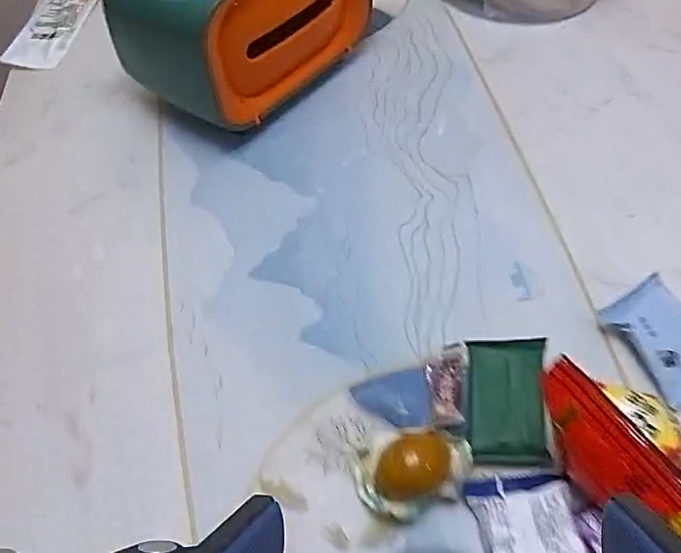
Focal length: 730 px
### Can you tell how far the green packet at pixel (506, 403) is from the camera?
It's 17.5 inches away.

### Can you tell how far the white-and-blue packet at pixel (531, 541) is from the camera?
It's 15.1 inches away.

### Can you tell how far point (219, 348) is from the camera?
It's 19.6 inches away.

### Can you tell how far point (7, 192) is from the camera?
It's 24.1 inches away.

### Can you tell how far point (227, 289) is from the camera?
It's 20.7 inches away.

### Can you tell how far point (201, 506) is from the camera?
It's 17.1 inches away.

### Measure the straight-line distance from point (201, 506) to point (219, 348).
It's about 4.4 inches.

